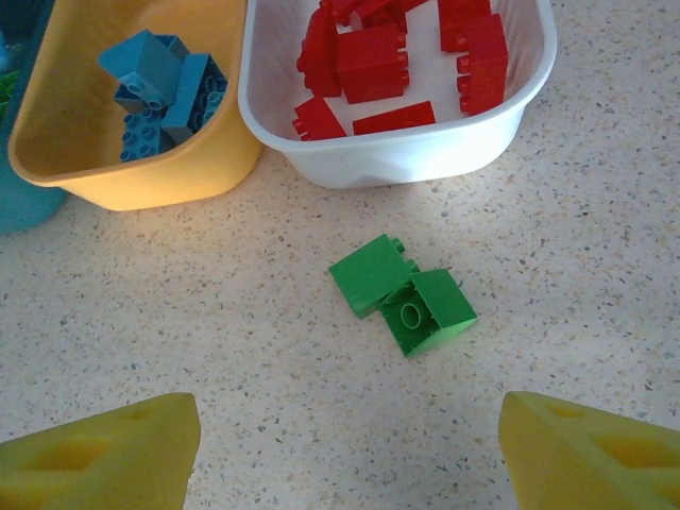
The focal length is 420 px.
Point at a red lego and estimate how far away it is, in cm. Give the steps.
Position in the image: (419, 114)
Opposite edges: (353, 127), (433, 111)
Span in pixels = √((433 − 353)² + (127 − 111)²) = 82 px
Physical span ≈ 4.8 cm
Distance from the camera = focal length × physical span ÷ span in pixels = 420 × 4.8 ÷ 82 = 24.6 cm
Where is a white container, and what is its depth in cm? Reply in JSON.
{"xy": [461, 143], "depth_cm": 20.5}
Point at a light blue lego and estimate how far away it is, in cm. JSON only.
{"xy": [140, 63], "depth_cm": 26.3}
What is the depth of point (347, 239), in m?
0.255
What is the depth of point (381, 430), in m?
0.213
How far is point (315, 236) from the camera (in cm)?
26.2
